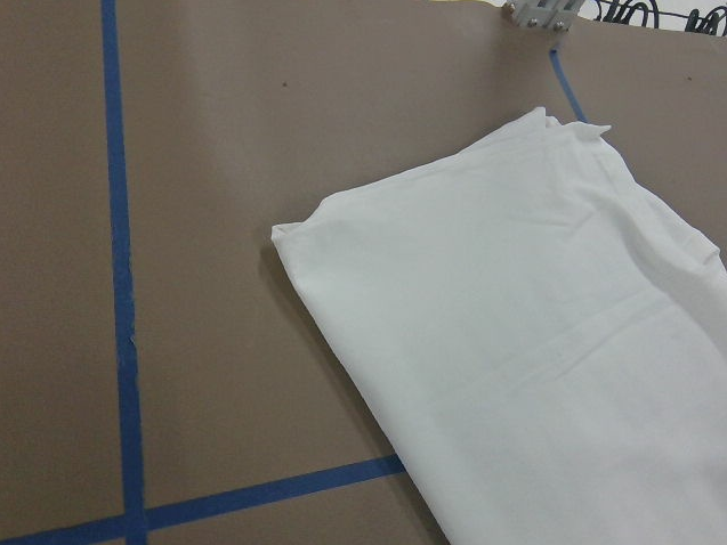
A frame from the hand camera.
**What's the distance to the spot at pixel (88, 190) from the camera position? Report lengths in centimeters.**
about 32 cm

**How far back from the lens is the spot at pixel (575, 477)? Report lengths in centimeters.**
about 32 cm

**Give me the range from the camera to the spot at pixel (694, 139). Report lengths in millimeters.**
about 534 mm

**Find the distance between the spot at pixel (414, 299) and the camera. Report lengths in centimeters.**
about 35 cm

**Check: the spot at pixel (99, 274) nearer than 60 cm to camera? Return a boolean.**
true

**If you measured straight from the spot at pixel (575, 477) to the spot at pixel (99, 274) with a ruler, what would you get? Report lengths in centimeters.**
about 30 cm

